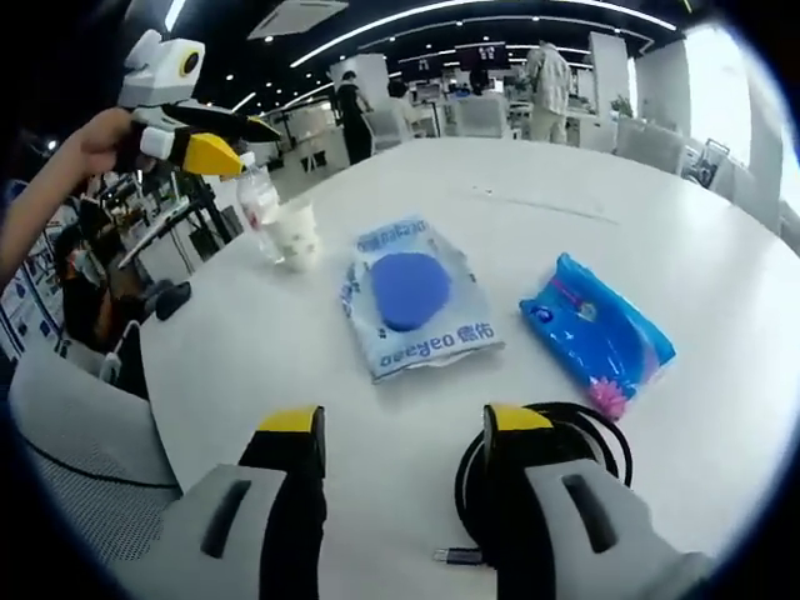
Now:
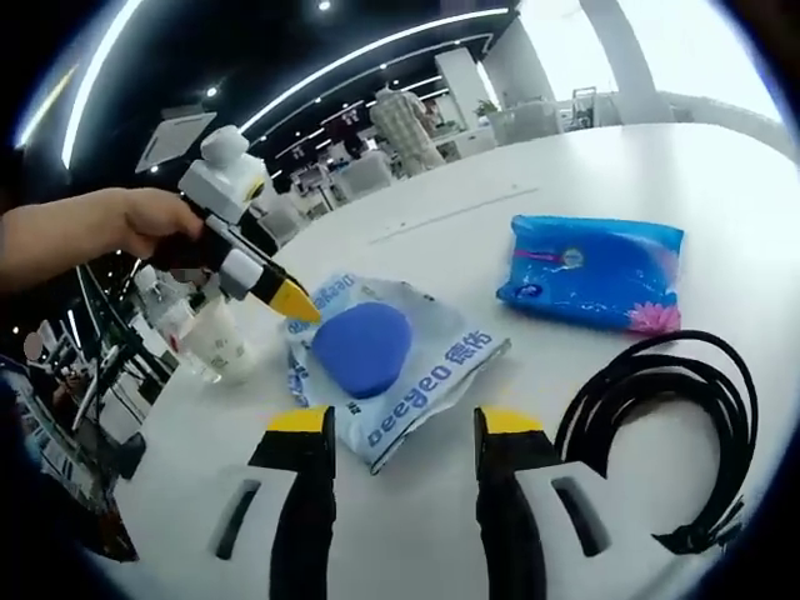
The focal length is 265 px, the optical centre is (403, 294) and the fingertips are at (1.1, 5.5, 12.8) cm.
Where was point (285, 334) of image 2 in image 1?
[353, 249]
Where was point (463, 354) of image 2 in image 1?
[469, 335]
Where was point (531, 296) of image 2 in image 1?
[540, 320]
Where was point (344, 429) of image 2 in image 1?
[367, 345]
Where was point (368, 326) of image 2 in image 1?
[418, 275]
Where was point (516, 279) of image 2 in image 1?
[540, 300]
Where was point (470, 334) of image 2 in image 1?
[482, 324]
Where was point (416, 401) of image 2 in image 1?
[423, 350]
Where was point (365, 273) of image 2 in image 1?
[437, 225]
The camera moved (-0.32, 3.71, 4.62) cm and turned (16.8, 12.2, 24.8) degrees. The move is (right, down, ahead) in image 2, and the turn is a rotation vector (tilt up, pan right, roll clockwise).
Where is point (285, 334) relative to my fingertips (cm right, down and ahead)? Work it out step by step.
Same point in image 1: (353, 249)
Lens distortion: too large to triangulate
Depth by eye ≈ 25.3 cm
Right of the camera ≈ -12.2 cm
Down from the camera ≈ 4.1 cm
From the fingertips = (right, down, depth) - fingertips = (-12.2, 4.1, 25.3) - (1.1, 5.5, 12.8) = (-13.3, -1.4, 12.5) cm
Is that point where the fingertips would close? no
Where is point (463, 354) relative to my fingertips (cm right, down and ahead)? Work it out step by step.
Same point in image 1: (469, 335)
Lens distortion: small
Without the rotation = (469, 335) rotated by (-16.8, -12.2, -24.8) degrees = (444, 393)
Shift in y = 393 - 354 = 39 px
Pixels from centre = 393 - 294 = 99 px
Depth = (focal length × move down - pixels from centre × move ahead) / shift = (265 × 3.71 - 99 × 4.62) / 39 = (983.15 - 457.38) / 39 = 525.77 / 39 = 13.5 cm
Right of the camera = (x - centre x) × depth / focal length = (463 - 403) × 13.5 / 265 = 3.1 cm
Down from the camera = (y - centre y) × depth / focal length = (354 - 294) × 13.5 / 265 = 3.1 cm
From the fingertips = (right, down, depth) - fingertips = (3.1, 3.1, 13.5) - (1.1, 5.5, 12.8) = (2.0, -2.4, 0.7) cm
Is that point where the fingertips would close? no
